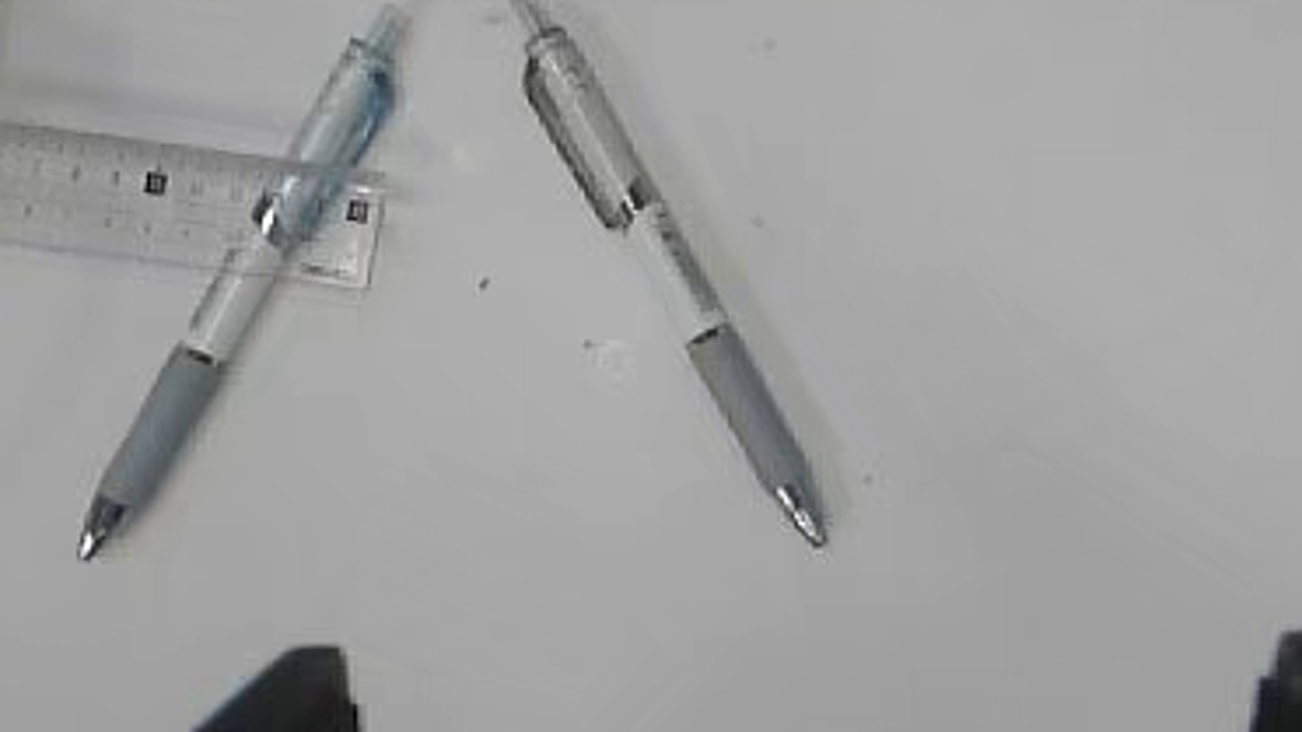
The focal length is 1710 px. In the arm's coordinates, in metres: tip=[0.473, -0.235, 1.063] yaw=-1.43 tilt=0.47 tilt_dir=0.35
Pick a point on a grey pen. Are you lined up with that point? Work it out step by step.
Grey pen: pixel (568, 96)
Spot straight below the gripper: (902, 483)
Gap right in the image ≈ -0.078 m
Gap up in the image ≈ 0.092 m
Image right, in the arm's axes = (cos(yaw), sin(yaw)) = (cos(-1.43), sin(-1.43)) = (0.140, -0.990)
Image up, in the arm's axes = (-sin(yaw), cos(yaw)) = (0.990, 0.140)
Move = gap right × image right + gap up × image up = -0.078 × (0.140, -0.990) + 0.092 × (0.990, 0.140) = (0.080, 0.090) m
Target = tip + move = (0.473, -0.235) + (0.080, 0.090) = (0.553, -0.145) m
Length of the move = √(0.080² + 0.090²) = 0.120 m
Lined up (within 0.02 m)? 0.120 ≥ 0.02, so no
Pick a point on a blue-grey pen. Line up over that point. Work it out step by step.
Blue-grey pen: pixel (351, 113)
Spot straight below the gripper: (902, 483)
Gap right in the image ≈ -0.132 m
Gap up in the image ≈ 0.089 m
Image right, in the arm's axes = (cos(yaw), sin(yaw)) = (cos(-1.43), sin(-1.43)) = (0.140, -0.990)
Image up, in the arm's axes = (-sin(yaw), cos(yaw)) = (0.990, 0.140)
Move = gap right × image right + gap up × image up = -0.132 × (0.140, -0.990) + 0.089 × (0.990, 0.140) = (0.070, 0.143) m
Target = tip + move = (0.473, -0.235) + (0.070, 0.143) = (0.543, -0.092) m
Length of the move = √(0.070² + 0.143²) = 0.159 m
Already lined up (within 0.02 m)? 0.159 ≥ 0.02, so no
